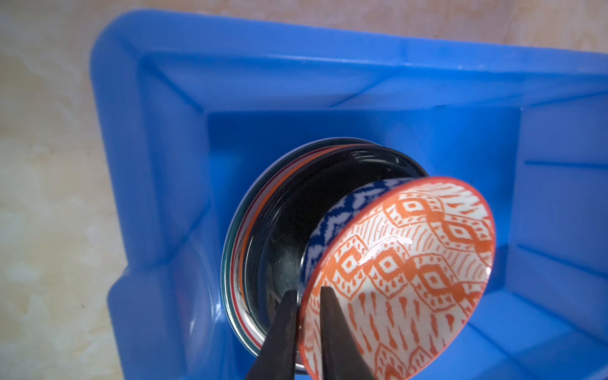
[request] How far is the plastic bin located at (148, 148) located from the surface at (508, 119)? In cm, please.
[reply] 34 cm
[request] How far from the camera would you say the orange-patterned dish located at (405, 262) is? In cm, please.
[reply] 14 cm
[request] If I'm looking through this camera, how far away is the plastic bin located at (148, 148)? In cm, please.
[reply] 8 cm
